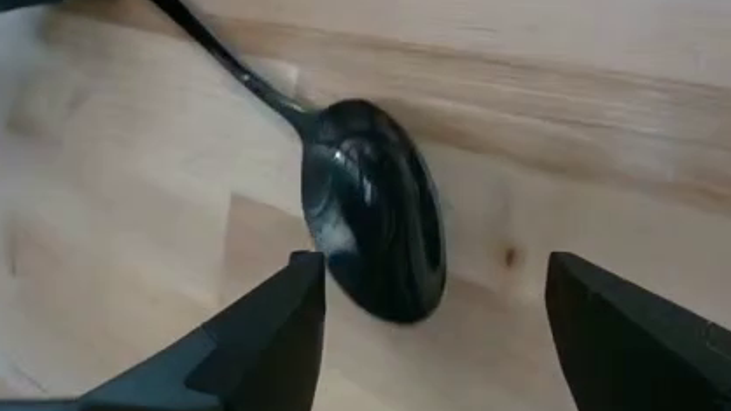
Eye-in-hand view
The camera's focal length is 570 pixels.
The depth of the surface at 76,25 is 21.9 centimetres.
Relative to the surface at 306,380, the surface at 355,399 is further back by 8.1 centimetres.
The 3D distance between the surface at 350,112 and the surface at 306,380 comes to 7.3 centimetres.
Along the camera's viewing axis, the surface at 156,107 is 20.1 centimetres out.
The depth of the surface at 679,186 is 11.7 centimetres.
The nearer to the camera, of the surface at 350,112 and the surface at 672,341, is the surface at 672,341.
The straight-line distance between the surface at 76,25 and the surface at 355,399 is 17.2 centimetres.
